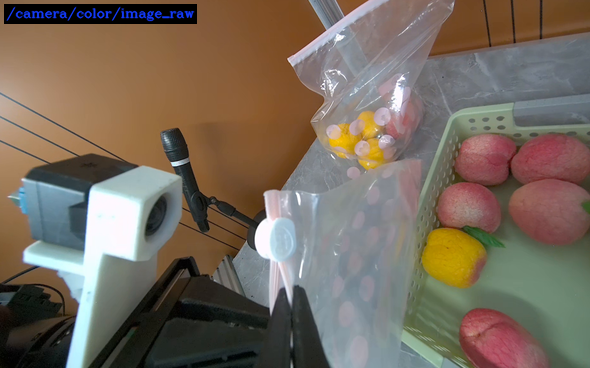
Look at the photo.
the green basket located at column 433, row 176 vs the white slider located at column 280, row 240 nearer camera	the white slider
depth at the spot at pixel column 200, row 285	13.4 cm
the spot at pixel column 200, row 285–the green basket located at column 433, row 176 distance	30.1 cm
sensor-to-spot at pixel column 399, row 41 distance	31.4 cm
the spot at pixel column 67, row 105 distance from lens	41.0 cm
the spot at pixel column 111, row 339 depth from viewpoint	10.5 cm
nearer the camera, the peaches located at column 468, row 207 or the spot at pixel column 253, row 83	the peaches located at column 468, row 207
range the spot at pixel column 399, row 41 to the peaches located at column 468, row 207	23.6 cm
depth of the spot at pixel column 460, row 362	21.7 cm
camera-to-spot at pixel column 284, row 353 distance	6.3 cm
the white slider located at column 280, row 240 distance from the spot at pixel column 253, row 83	56.3 cm
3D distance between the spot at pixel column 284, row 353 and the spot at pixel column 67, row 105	59.4 cm
